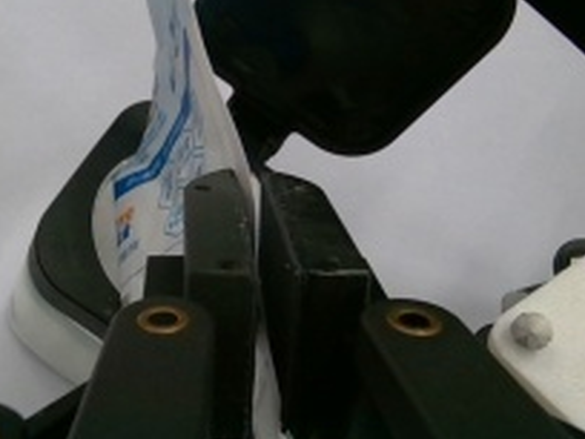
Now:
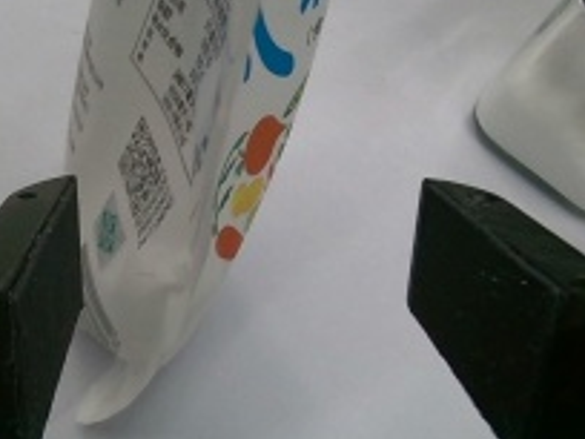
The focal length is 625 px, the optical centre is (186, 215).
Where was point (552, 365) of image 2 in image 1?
on the gripper
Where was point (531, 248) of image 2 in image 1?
on the gripper
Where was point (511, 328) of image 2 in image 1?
on the gripper
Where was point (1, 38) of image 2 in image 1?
out of view
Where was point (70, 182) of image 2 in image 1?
on the gripper
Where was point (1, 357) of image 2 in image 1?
on the gripper
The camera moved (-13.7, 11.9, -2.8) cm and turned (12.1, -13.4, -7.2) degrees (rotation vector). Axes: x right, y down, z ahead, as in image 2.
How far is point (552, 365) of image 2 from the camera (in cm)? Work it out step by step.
Same point in image 1: it moves with the camera, so can't triangulate
Estimated depth ≈ 7.3 cm
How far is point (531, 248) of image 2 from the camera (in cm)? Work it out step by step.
Same point in image 1: it moves with the camera, so can't triangulate
Estimated depth ≈ 8.0 cm
